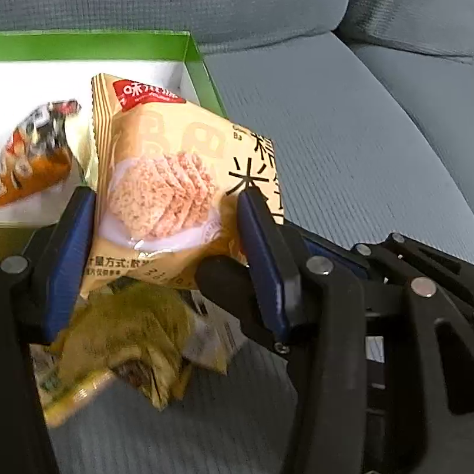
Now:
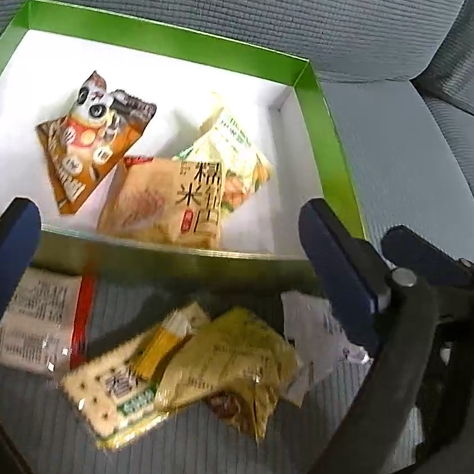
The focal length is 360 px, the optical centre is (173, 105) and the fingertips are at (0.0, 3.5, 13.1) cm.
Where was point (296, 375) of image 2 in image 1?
[202, 336]
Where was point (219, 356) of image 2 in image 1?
[109, 323]
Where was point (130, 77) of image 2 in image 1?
[29, 86]
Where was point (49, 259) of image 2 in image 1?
out of view
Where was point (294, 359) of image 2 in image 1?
[190, 319]
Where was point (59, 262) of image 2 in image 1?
out of view
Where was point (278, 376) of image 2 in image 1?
[170, 337]
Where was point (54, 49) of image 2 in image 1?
out of view
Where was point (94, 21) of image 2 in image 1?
out of view
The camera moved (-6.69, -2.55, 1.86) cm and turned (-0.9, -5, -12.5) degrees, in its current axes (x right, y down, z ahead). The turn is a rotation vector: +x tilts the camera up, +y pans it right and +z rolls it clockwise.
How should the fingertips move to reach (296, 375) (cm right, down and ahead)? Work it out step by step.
Match in image 1: (202, 336)
Lens distortion: too large to triangulate
Depth by eye: about 15.4 cm
Right of the camera: about 7.0 cm
Down from the camera: about 15.3 cm
From the fingertips = (right, down, depth) - fingertips = (7.0, 15.3, 15.4) - (0.0, 3.5, 13.1) = (7.0, 11.8, 2.3) cm
Between the fingers? no
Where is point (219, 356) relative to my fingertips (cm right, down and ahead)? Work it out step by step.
Match in image 1: (109, 323)
Lens distortion: too large to triangulate
Depth by eye: about 14.8 cm
Right of the camera: about 2.3 cm
Down from the camera: about 12.6 cm
From the fingertips = (right, down, depth) - fingertips = (2.3, 12.6, 14.8) - (0.0, 3.5, 13.1) = (2.3, 9.1, 1.7) cm
Between the fingers? no
